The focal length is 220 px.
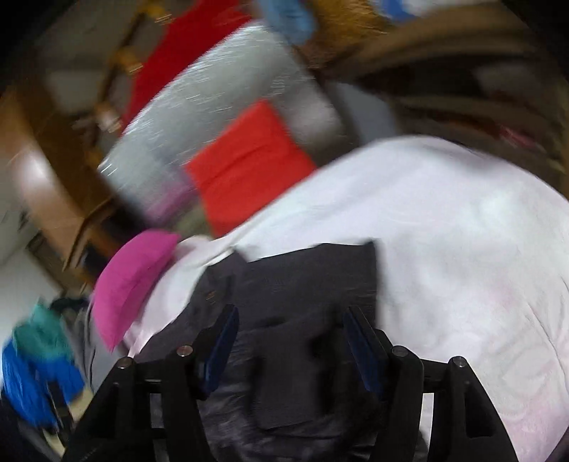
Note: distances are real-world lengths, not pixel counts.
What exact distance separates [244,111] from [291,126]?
0.188 metres

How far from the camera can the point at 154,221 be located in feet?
2.995

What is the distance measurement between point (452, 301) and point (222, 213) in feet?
2.164

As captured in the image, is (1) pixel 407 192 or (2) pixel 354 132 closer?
(1) pixel 407 192

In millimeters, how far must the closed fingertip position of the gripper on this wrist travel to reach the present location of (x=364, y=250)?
136

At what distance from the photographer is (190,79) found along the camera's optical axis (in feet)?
1.885

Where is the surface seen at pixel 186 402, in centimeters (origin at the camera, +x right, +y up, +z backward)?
(-3.1, -4.6, -4.9)

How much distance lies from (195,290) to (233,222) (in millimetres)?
291

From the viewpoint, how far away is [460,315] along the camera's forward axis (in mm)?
144

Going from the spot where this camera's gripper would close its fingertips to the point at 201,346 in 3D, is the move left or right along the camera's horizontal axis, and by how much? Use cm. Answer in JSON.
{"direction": "left", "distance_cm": 3.7}

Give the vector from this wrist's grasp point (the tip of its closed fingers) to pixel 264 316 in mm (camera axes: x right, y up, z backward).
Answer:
(-31, -45, -132)

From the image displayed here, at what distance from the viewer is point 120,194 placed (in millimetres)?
797

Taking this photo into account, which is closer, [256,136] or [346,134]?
[256,136]

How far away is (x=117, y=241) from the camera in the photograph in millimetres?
791

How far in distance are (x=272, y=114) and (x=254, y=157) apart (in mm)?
187

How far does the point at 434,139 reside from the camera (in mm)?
349

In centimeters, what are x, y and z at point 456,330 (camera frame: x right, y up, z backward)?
(14.5, -6.9, -13.9)

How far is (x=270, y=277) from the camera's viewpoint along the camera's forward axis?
0.312m

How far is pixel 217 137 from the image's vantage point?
72.3cm

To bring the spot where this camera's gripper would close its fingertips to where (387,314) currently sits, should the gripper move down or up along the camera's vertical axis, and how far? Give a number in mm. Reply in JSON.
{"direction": "down", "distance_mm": 27}

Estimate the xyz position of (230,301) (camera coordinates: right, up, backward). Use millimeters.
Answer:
(-91, -81, -331)

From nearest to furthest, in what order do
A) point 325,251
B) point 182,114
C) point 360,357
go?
point 360,357 < point 325,251 < point 182,114

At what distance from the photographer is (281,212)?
0.502 m

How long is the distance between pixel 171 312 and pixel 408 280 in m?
0.545

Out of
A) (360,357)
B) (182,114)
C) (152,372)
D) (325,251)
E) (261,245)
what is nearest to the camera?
(152,372)

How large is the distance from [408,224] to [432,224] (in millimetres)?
34

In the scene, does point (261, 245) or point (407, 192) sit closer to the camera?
point (407, 192)
